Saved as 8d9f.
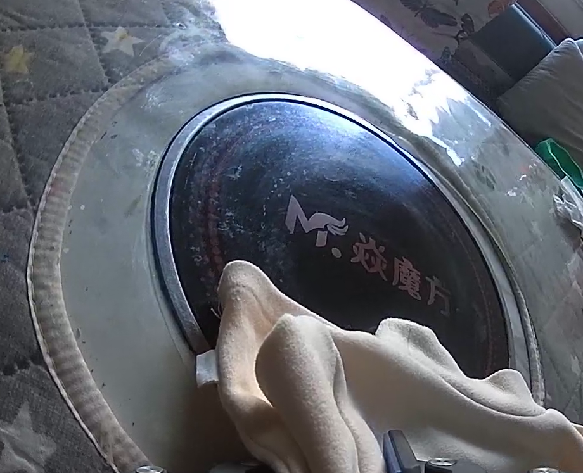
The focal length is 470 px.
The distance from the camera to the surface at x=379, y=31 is 44.8 centimeters.
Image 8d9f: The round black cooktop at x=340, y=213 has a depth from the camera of 25.1 centimeters.
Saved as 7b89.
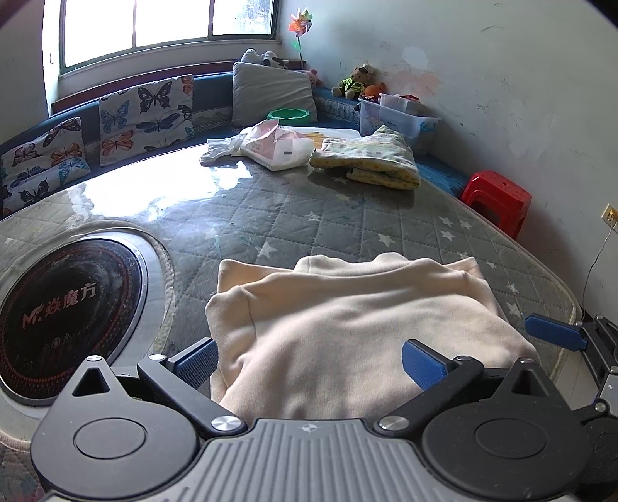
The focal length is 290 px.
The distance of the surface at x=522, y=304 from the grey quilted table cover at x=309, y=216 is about 29.4 centimeters.
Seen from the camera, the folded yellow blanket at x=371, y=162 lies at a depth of 42.8 centimeters.
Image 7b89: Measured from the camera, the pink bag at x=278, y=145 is 41.9 centimeters away.
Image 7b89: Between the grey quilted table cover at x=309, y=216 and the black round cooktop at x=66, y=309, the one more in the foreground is the black round cooktop.
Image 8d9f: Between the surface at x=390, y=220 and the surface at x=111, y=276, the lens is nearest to the surface at x=111, y=276.
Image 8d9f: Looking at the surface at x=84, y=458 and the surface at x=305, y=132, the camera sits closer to the surface at x=84, y=458.
